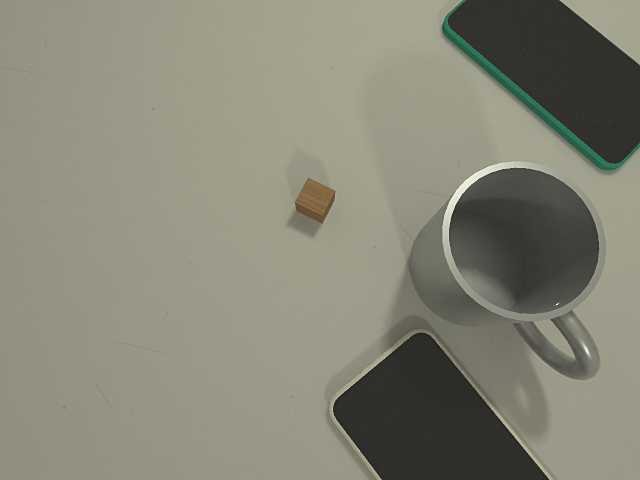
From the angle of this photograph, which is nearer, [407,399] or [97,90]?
[407,399]

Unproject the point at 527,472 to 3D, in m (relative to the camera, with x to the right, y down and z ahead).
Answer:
(0.110, 0.124, 0.253)

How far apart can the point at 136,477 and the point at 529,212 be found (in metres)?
0.257

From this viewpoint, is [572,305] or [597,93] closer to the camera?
[572,305]

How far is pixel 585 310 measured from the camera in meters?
0.279

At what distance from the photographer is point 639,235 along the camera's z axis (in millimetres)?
288

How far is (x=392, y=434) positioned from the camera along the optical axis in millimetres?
257

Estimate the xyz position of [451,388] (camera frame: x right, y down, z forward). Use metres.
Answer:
(0.072, 0.082, 0.262)

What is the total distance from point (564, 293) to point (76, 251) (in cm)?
26.8

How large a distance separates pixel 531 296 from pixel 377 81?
0.535 feet

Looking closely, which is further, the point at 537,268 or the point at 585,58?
the point at 585,58

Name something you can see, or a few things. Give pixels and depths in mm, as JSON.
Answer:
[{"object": "mug", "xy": [515, 259], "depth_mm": 281}]

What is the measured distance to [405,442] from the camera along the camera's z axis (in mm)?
256

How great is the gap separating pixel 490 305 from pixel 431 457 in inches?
4.09

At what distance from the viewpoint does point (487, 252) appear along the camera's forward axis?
0.282m

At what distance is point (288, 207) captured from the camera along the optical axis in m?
0.292

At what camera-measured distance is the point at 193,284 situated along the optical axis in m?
0.282

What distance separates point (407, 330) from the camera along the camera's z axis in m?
0.277
